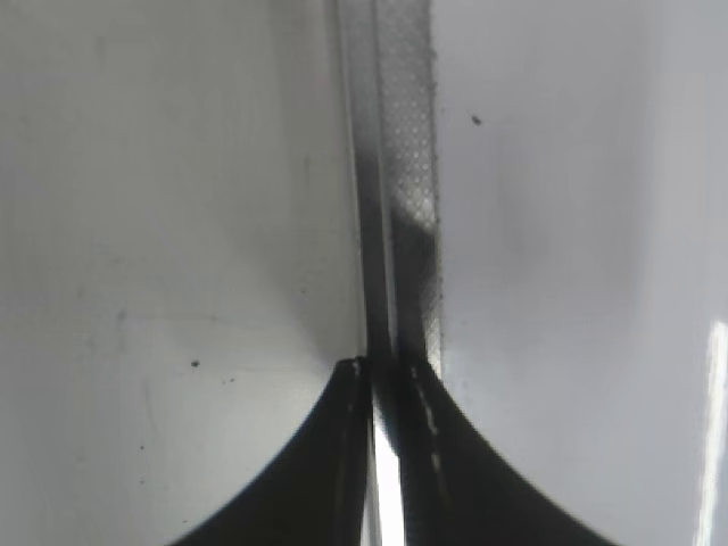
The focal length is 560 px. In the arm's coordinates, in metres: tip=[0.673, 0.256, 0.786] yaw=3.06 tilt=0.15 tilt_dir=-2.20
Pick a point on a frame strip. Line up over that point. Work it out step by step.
Frame strip: at (404, 171)
Going straight down, the gripper lands at: (375, 414)
Error right in the picture ~ 0.004 m
Error up in the picture ~ 0.053 m
Picture right, in the arm's axes = (cos(yaw), sin(yaw)) = (cos(3.06), sin(3.06)) = (-0.997, 0.082)
Picture up, in the arm's axes = (-sin(yaw), cos(yaw)) = (-0.082, -0.997)
Move = error right * picture right + error up * picture up = 0.004 * (-0.997, 0.082) + 0.053 * (-0.082, -0.997) = (-0.008, -0.053) m
Target = tip + move = (0.673, 0.256) + (-0.008, -0.053) = (0.665, 0.203) m
Distance to move = sqrt((-0.008)**2 + (-0.053)**2) = 0.054 m
Lined up before the move (within 0.02 m)? 0.054 >= 0.02, so no
